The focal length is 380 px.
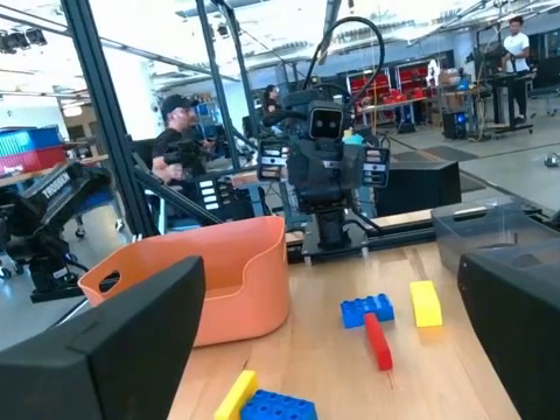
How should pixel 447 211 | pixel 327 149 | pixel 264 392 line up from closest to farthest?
pixel 264 392 < pixel 327 149 < pixel 447 211

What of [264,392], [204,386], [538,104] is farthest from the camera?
[538,104]

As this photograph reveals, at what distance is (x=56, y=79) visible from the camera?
4.843 m

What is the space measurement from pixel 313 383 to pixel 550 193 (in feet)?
11.268

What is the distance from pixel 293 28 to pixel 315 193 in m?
4.440

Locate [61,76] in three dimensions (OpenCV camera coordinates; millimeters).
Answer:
(-2738, -1679, 4861)

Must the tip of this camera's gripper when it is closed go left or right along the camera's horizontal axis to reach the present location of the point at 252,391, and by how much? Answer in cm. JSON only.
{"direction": "left", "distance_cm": 4.4}

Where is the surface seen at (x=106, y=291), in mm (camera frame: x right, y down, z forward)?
(-249, 117, 559)

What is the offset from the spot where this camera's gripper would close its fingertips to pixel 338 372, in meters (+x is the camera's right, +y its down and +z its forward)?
(0.047, 0.157, 0.294)

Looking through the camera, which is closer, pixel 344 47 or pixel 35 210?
pixel 35 210

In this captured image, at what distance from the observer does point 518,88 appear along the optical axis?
15.690ft

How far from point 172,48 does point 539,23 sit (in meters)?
4.724

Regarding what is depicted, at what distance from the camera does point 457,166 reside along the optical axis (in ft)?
8.013

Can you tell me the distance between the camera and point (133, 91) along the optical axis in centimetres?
460.3

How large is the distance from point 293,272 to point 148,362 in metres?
0.606

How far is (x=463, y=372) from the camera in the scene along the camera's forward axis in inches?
14.18

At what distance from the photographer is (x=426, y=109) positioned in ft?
17.306

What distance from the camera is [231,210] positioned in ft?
7.026

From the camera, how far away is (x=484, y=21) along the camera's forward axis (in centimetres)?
475.6

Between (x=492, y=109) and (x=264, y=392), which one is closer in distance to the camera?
(x=264, y=392)

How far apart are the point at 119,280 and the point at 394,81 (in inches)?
206.37

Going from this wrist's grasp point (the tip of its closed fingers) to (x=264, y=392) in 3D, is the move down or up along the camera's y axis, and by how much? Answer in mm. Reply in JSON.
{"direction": "down", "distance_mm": 160}

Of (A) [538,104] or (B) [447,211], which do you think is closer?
(B) [447,211]

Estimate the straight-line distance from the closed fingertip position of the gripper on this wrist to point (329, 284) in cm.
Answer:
50.7

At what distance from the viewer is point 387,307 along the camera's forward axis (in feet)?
1.537

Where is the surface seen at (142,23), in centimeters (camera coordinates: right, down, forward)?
(-160.2, -218.7, 449.0)

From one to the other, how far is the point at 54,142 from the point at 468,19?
5.150 m
